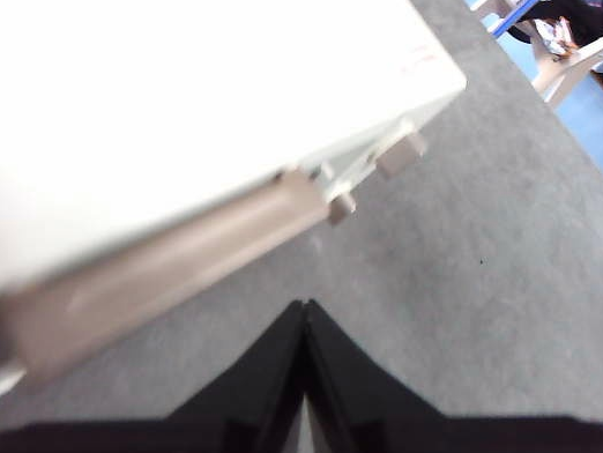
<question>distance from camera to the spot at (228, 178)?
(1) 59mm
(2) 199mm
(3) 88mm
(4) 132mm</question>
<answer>2</answer>
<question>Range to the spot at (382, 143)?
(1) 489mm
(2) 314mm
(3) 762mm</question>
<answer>2</answer>
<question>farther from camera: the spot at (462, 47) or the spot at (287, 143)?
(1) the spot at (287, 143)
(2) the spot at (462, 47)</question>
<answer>2</answer>
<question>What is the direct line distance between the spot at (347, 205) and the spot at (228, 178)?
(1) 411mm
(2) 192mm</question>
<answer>2</answer>
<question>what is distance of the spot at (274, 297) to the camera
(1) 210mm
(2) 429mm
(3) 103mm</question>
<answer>2</answer>
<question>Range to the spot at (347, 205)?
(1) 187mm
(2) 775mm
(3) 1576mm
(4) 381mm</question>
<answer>4</answer>
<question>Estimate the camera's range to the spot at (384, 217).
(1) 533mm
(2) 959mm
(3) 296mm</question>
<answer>1</answer>
